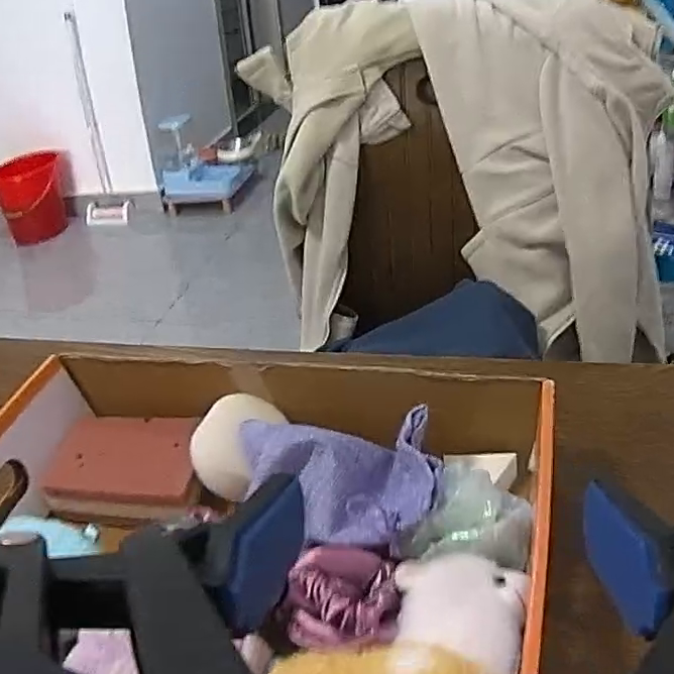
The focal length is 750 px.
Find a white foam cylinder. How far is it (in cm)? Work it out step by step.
Pixel: (233, 435)
Edges: (204, 489), (258, 396)
Size in the image = sqrt((258 - 204)**2 + (489 - 396)**2) = 108 px
Physical size ~ 6.2 cm
Distance from the camera = focal length * physical size / size in the image = 750 * 6.2 / 108 = 43.1 cm
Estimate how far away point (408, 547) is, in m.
0.337
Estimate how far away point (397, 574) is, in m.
0.327
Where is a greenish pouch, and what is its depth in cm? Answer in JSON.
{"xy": [470, 516], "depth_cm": 35.0}
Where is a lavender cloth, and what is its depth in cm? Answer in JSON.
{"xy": [344, 475], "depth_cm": 37.2}
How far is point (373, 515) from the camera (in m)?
0.359
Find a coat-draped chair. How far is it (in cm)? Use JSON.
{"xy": [495, 152], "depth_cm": 95.3}
